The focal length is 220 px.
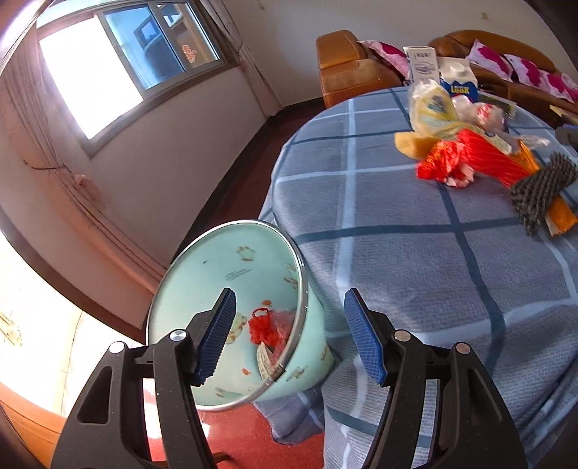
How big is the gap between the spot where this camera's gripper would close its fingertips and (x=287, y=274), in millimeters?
193

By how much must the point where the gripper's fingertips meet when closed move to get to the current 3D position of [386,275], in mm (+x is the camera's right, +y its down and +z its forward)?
(71, -7, 20)

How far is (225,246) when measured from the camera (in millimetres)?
306

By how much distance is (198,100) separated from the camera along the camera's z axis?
1.387 metres

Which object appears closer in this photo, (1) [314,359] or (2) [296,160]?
(1) [314,359]

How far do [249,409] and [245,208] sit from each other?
1.274 m

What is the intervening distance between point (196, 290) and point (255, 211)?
1.117 metres

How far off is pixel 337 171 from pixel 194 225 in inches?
50.94

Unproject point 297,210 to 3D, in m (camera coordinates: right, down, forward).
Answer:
(0.009, -0.029, 0.242)

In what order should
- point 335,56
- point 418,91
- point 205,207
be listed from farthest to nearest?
point 205,207
point 335,56
point 418,91

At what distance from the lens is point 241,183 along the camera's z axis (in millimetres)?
1734

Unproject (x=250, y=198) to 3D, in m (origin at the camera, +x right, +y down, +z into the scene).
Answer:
(-0.270, -0.267, 1.520)

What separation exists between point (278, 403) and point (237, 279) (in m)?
0.236

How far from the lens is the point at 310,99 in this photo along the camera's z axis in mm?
2298

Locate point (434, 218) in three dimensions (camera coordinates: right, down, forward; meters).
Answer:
(0.135, -0.018, 0.176)

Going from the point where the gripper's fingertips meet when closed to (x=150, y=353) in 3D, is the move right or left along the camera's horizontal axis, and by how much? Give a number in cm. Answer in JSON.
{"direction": "left", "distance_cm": 5.4}

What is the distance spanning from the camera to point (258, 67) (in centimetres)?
190.1

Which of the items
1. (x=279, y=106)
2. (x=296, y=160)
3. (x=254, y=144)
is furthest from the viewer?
(x=279, y=106)

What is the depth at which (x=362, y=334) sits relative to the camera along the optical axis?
0.278ft

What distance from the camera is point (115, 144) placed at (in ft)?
2.724

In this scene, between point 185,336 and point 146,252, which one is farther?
point 146,252

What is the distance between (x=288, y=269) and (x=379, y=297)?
7.04 inches

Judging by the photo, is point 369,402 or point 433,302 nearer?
point 433,302

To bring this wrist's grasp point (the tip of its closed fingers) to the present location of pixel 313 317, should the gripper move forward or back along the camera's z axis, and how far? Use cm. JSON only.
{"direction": "forward", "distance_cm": 4.6}

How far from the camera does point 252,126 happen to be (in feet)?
6.823

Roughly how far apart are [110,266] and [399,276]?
112.4cm

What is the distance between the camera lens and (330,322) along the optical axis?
0.628ft
